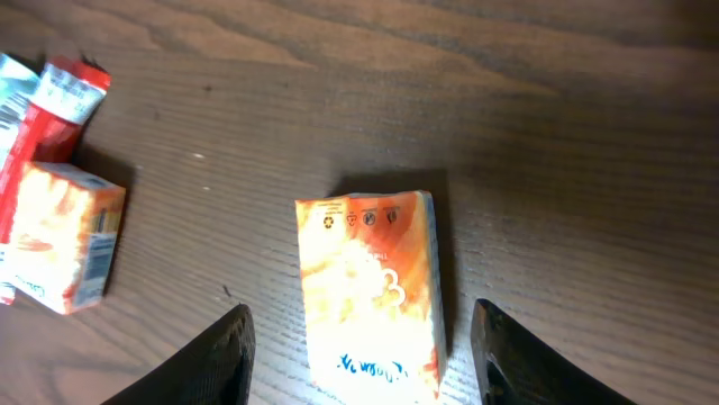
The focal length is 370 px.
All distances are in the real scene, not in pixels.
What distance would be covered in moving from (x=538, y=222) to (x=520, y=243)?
0.41 inches

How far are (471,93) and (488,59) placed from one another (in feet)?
0.048

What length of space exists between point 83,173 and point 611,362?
0.897 feet

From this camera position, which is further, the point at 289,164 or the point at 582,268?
the point at 289,164

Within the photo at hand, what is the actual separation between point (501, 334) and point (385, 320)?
0.190 ft

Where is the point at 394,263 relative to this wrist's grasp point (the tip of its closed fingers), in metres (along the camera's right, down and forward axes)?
(0.013, -0.013, 0.030)

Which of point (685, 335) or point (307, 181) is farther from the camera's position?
point (307, 181)

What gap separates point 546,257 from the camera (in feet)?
0.450

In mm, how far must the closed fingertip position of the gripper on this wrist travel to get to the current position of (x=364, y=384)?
47

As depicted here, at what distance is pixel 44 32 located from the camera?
235 millimetres

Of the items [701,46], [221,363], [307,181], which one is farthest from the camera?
[307,181]

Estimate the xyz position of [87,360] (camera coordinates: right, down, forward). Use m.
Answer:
(-0.172, 0.102, 0.230)

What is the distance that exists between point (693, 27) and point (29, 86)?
330 millimetres

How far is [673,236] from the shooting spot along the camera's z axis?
0.405 feet

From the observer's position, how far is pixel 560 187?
0.443ft

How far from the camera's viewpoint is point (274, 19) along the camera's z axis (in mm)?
175

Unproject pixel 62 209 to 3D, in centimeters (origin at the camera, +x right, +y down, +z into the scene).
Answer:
(-15.7, 0.5, 19.3)

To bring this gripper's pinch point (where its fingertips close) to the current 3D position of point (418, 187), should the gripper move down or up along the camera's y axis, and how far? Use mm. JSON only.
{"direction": "up", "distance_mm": 40}

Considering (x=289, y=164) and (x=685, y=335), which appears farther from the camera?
(x=289, y=164)

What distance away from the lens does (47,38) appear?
0.234 m

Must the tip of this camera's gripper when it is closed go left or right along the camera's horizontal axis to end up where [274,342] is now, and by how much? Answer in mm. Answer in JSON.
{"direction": "left", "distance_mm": 40}

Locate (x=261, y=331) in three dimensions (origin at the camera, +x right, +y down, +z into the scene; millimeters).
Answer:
(-48, 66, 183)

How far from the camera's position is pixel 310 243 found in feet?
0.446

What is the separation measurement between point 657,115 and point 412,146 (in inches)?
3.37

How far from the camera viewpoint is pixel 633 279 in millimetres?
128

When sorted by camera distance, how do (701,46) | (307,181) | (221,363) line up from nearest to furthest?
1. (221,363)
2. (701,46)
3. (307,181)

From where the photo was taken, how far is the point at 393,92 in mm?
156
